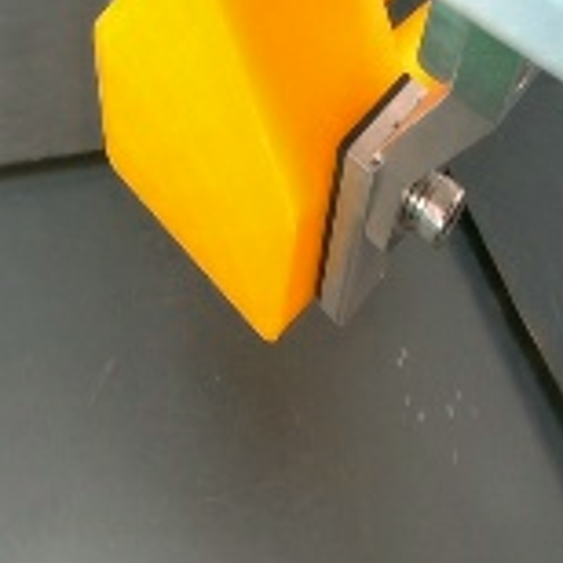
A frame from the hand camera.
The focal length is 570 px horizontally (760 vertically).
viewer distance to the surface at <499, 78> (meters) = 0.096
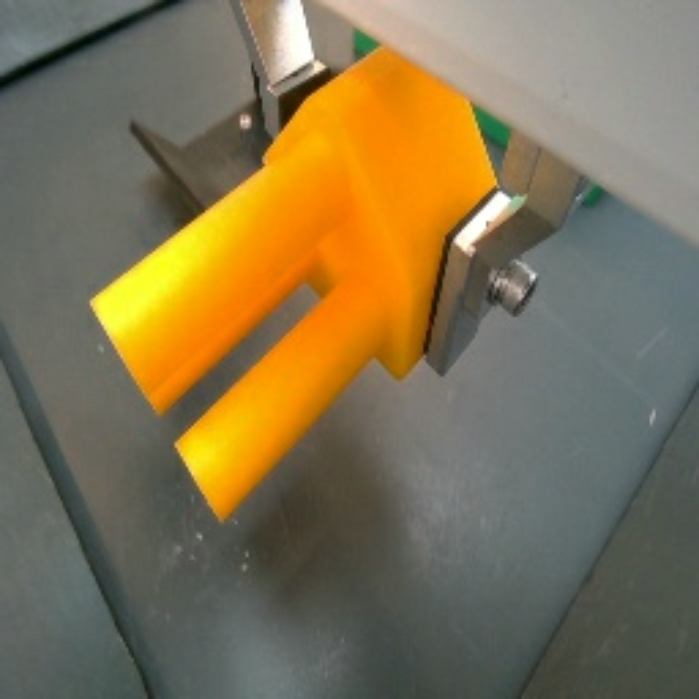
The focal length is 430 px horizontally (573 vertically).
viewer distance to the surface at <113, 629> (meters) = 0.175
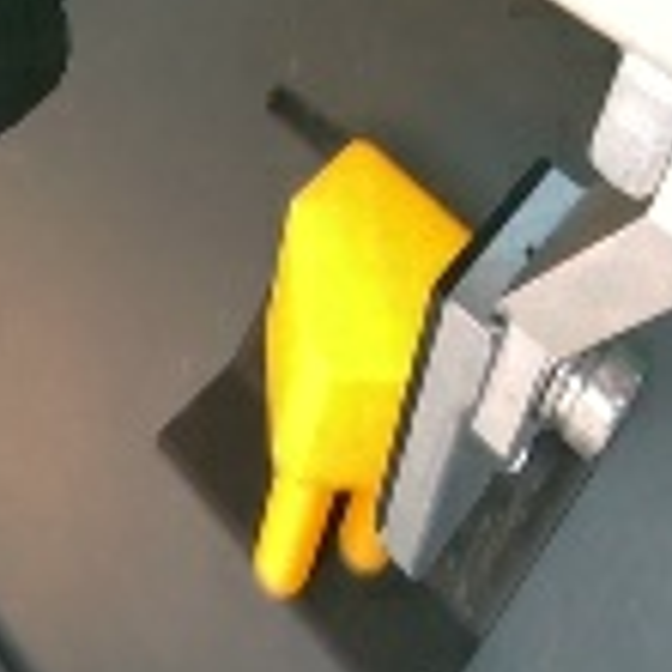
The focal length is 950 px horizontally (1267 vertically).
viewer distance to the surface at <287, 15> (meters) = 0.369
